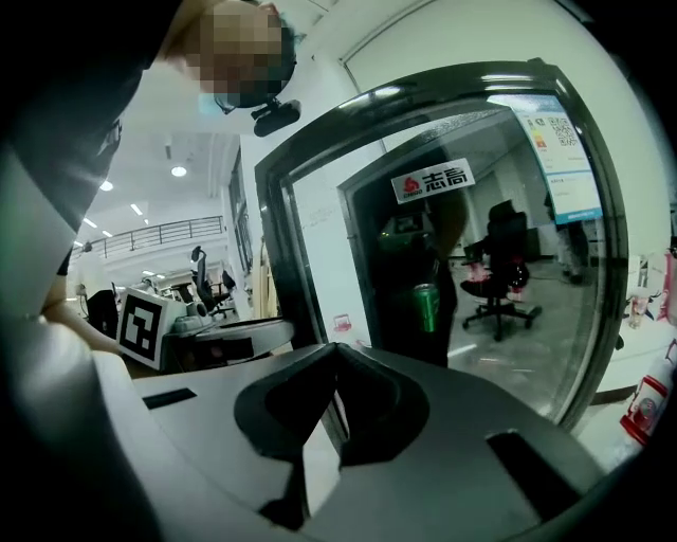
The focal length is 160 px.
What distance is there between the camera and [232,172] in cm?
419.3

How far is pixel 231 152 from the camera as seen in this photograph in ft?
11.352

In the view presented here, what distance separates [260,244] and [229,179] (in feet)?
14.834

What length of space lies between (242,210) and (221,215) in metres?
2.632

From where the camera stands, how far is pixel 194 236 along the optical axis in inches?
179.58

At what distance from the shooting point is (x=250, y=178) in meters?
2.072

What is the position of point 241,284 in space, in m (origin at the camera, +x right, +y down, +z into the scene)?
(-3.365, 0.535, 4.985)

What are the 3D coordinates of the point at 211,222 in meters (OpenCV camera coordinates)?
(-4.836, -1.728, 4.942)

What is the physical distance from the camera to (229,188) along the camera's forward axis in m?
4.805

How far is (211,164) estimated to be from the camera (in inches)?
142.96

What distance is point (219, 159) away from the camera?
11.617 feet

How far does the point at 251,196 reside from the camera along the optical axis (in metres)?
2.144

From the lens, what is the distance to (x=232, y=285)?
4.491 m

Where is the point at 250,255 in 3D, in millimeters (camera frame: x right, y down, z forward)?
(-2354, -344, 3882)
